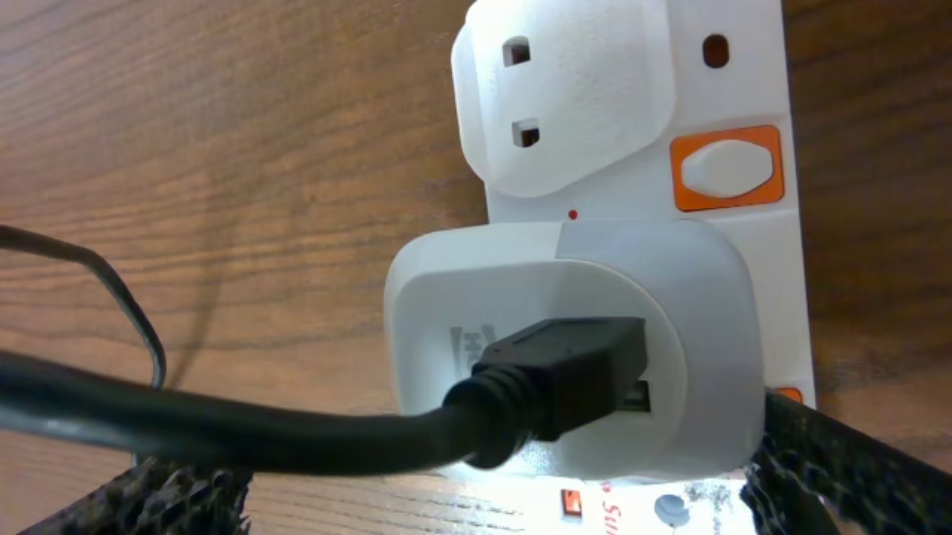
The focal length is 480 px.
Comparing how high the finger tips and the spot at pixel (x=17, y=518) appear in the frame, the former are higher.
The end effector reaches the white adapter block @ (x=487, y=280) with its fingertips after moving 3 mm right, 35 mm up and 2 mm forward.
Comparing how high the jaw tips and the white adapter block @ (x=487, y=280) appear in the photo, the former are lower.
